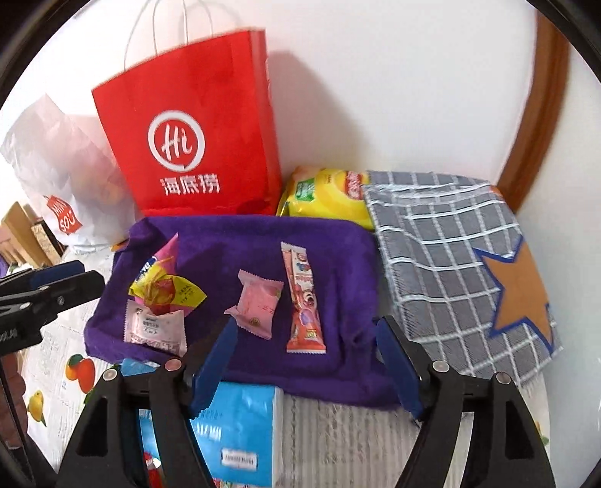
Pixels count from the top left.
Does the purple towel at (234, 242) fall at a range of less than 0.1m from the camera? Format: JSON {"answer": false}
I want to know how far point (225, 350) is from the camera. I need it in metres. A rough figure will do. Format: JSON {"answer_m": 0.09}
Which one is more in the foreground, point (204, 250) or the pink peach candy packet at (258, 305)? Format: JSON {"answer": "pink peach candy packet at (258, 305)"}
Looking at this photo, what's the depth of the red stick wafer at (303, 303)? I need it in metres. A rough figure will do. Format: JSON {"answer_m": 0.23}
Less than 0.7m between the lens and point (130, 200)? Format: JSON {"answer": true}
Need the closer of point (466, 352) and point (421, 107) to the camera. Format: JSON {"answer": "point (466, 352)"}
Give me the depth of point (384, 436). I need it in metres. A rough figure will do. Format: JSON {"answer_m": 0.15}
